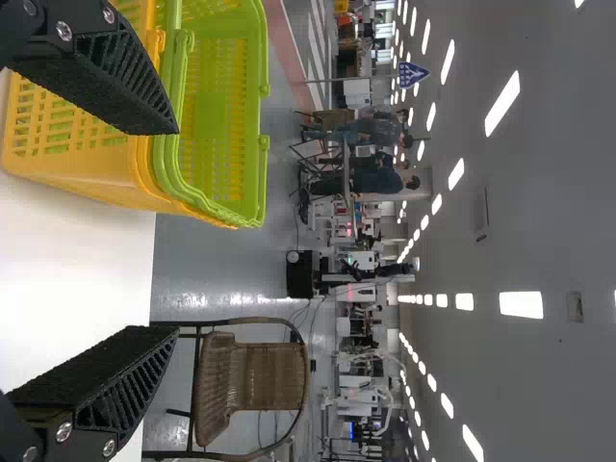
Prompt: What is the distance between the camera and the surface at (132, 247)? Reply in plain English.
Response: Its depth is about 2.0 feet.

Prompt: Say whether the surface at (237, 65) is located less than 5 feet from the camera that shot this. (yes/no)
Response: Yes

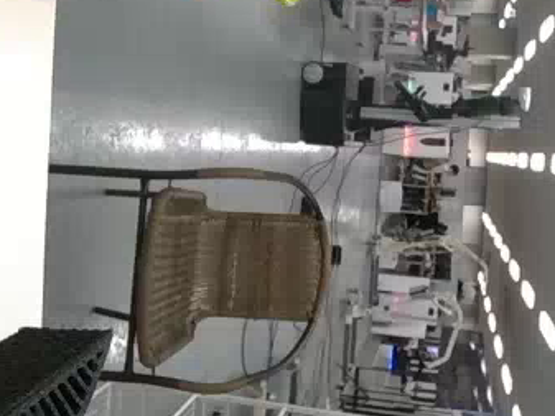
Prompt: What is the distance between the camera and the surface at (185, 143)? Reply in plain English.
Response: Its depth is about 8.9 feet.

Prompt: Say whether the surface at (330, 60) is located less than 40 feet from the camera that shot this. (yes/no)
Response: Yes

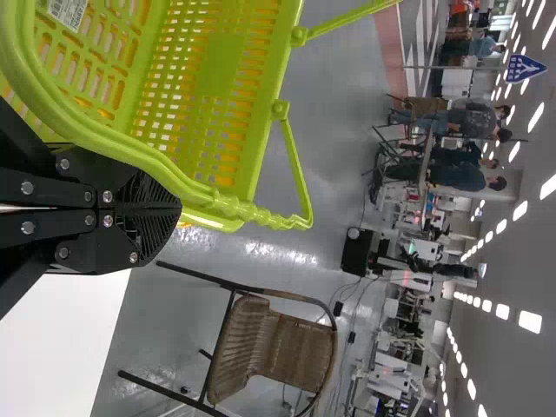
Prompt: What is the distance between the camera and the surface at (211, 391)? Reply in plain English.
Response: Its depth is about 4.3 feet.

Prompt: Say whether the surface at (255, 356) is located less than 10 feet from the camera that shot this. (yes/no)
Response: Yes

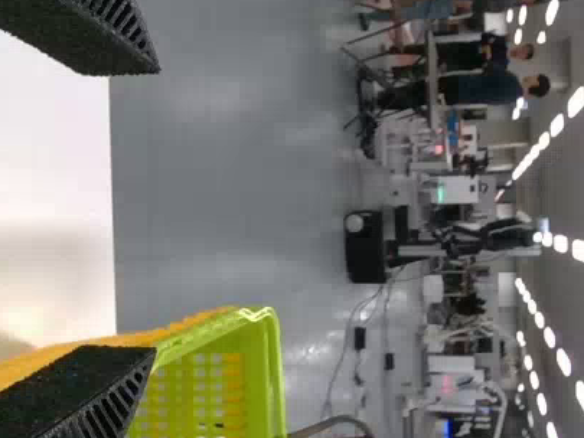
Prompt: What is the distance between the camera and the surface at (192, 6)? Reply in plain English.
Response: Its depth is about 7.6 feet.

Prompt: Say whether the surface at (247, 13) is located less than 20 feet from the camera that shot this. (yes/no)
Response: Yes

